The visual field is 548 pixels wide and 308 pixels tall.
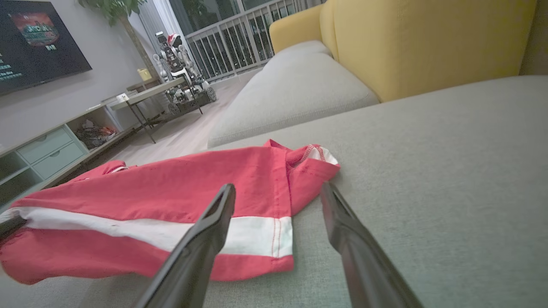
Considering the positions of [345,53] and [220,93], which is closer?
[345,53]

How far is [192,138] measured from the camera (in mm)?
1841

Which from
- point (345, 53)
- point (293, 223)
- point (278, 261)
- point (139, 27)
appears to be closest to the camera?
point (278, 261)

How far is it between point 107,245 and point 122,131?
2.615 metres

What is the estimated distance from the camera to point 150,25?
10.481ft

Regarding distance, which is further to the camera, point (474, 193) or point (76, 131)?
point (76, 131)

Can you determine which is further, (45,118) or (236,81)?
(236,81)

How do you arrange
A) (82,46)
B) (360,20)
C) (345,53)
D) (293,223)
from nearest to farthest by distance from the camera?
(293,223), (360,20), (345,53), (82,46)

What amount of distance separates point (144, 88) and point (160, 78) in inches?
15.63

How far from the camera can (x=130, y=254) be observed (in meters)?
0.194

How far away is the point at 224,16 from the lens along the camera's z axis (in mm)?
3352

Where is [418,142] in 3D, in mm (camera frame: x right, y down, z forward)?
(182, -14, 269)

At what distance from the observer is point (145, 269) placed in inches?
7.41

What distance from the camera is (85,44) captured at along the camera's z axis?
7.809ft

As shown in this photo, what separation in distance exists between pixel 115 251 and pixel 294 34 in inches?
103.59

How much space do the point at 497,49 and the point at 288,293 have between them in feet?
2.049

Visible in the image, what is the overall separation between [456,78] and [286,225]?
0.543 m

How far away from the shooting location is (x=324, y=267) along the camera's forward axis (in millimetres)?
177

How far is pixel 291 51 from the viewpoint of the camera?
190.1 cm

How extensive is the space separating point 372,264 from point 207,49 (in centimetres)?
411.5

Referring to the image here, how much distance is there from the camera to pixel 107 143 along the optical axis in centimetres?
218.8

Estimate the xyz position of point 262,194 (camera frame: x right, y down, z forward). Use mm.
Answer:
(-12, 42, 217)

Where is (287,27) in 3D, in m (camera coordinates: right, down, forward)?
(0.153, -1.405, 2.369)
